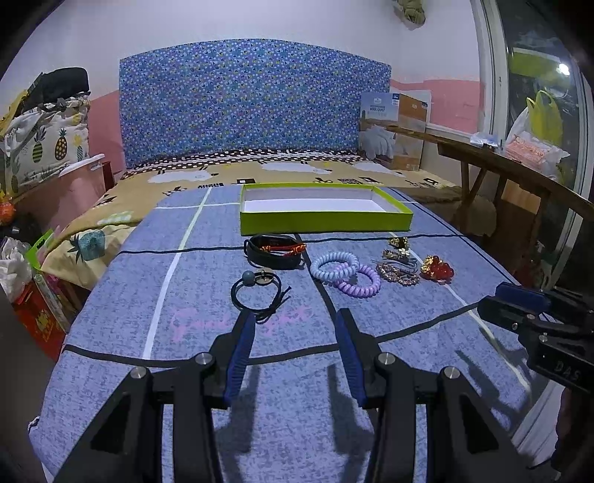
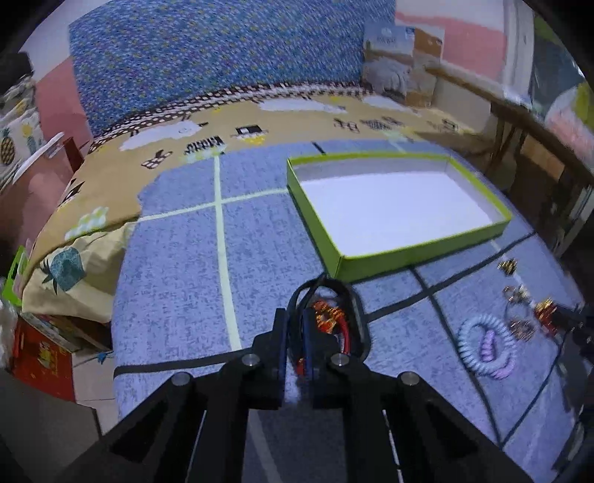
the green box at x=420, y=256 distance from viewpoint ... 0.177 m
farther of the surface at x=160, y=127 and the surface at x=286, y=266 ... the surface at x=160, y=127
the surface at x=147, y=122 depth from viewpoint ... 0.739 m
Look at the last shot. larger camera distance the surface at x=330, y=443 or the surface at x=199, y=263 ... the surface at x=199, y=263
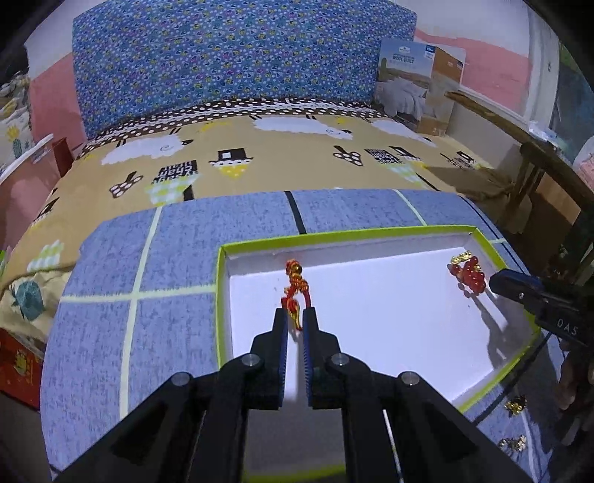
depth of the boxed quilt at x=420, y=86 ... 0.763 m
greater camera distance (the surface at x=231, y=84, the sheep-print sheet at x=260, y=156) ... the surface at x=231, y=84
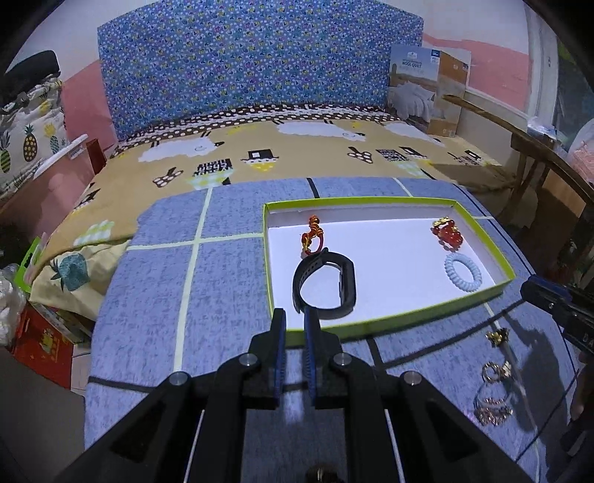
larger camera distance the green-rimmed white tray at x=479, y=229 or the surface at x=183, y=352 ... the green-rimmed white tray at x=479, y=229
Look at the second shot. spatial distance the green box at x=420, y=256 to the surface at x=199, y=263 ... 0.192 m
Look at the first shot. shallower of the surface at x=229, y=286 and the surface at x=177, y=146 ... the surface at x=229, y=286
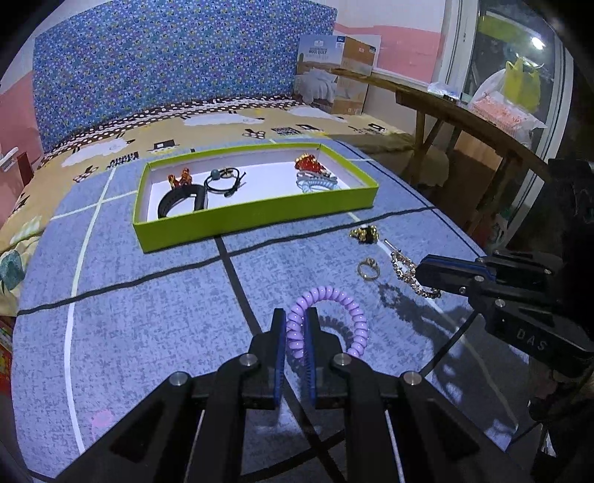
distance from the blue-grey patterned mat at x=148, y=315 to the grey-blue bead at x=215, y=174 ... 0.205 m
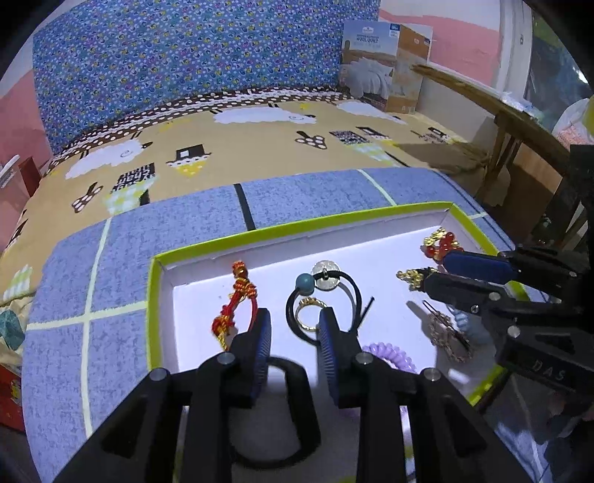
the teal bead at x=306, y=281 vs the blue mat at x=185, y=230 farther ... the blue mat
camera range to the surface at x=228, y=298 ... 0.148 m
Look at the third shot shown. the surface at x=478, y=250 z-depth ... 0.207 m
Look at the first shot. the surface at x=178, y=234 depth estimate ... 0.308 m
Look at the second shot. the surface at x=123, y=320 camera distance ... 0.144 m
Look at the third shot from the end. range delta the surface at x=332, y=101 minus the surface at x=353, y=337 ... 0.958 m
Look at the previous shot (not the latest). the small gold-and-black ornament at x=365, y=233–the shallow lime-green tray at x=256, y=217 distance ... 0.111 m
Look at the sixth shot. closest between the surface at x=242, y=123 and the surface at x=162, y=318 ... the surface at x=162, y=318
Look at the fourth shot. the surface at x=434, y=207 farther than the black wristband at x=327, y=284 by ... 0.068 m
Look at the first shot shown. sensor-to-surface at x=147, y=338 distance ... 0.152 m
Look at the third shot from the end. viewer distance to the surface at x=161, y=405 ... 0.049 m
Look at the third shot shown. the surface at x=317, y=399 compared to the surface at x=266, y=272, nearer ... the surface at x=317, y=399
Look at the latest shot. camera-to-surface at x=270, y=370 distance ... 0.119 m
